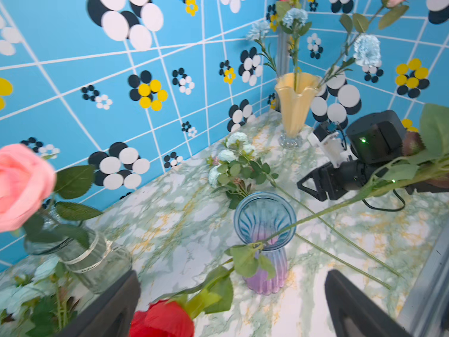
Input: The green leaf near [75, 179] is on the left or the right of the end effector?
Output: left
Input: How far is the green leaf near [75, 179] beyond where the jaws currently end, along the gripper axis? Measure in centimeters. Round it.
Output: 13 cm
